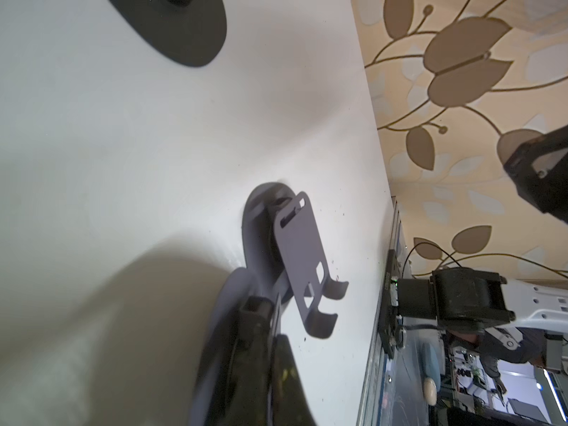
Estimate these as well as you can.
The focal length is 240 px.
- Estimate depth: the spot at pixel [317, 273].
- 18.9 centimeters
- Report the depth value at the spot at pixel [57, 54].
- 7.6 centimeters
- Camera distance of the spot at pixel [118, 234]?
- 8.7 centimeters
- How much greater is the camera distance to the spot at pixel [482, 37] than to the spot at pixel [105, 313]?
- 40.9 centimeters
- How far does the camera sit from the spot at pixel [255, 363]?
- 7.6 centimeters
